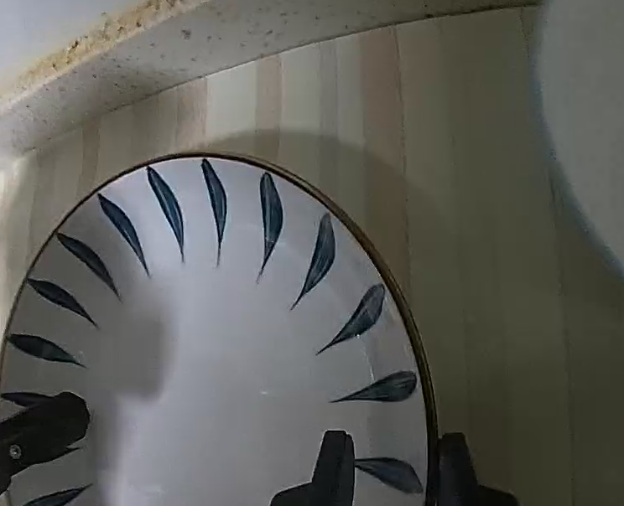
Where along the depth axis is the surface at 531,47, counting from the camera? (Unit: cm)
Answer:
15.5 centimetres, roughly.
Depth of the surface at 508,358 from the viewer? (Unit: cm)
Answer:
13.7 centimetres.
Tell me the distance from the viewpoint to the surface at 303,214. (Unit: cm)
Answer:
Maybe 14.7 centimetres.
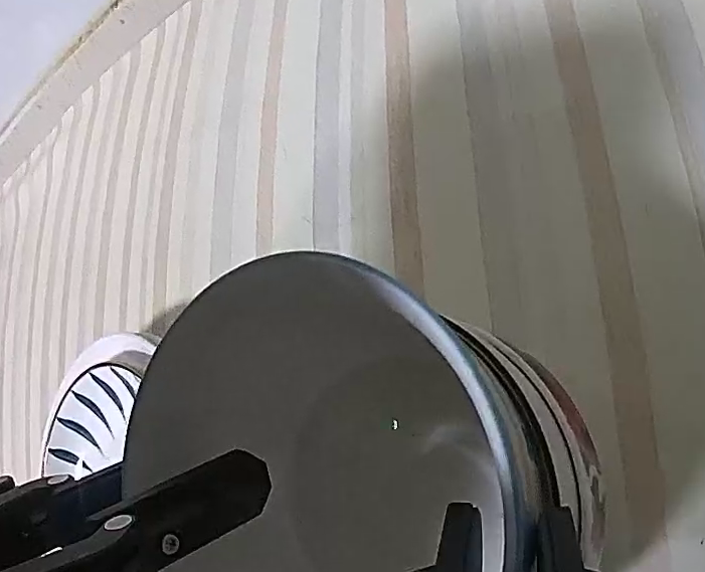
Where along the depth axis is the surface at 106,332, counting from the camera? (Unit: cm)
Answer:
40.7 centimetres, roughly.
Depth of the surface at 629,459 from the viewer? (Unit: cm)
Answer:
17.9 centimetres.
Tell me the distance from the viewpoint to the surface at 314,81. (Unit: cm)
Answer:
Maybe 32.0 centimetres.
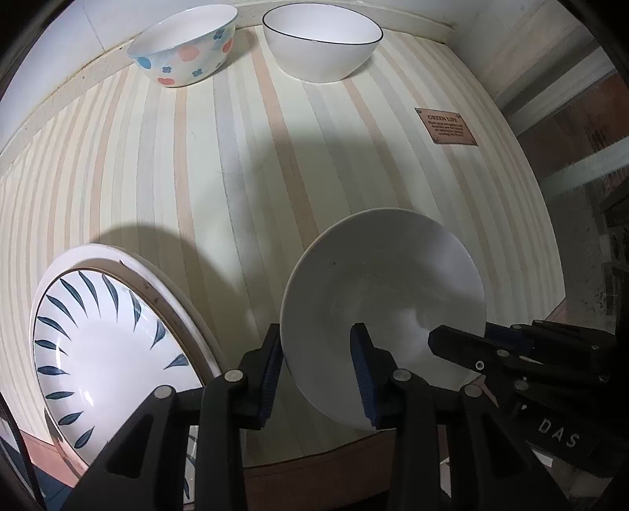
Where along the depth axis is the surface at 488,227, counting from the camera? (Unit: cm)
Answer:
19.5 centimetres, roughly.
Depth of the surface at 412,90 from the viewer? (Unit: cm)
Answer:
20.4 centimetres.
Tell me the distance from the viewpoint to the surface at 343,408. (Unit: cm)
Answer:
Maybe 11.0 centimetres.
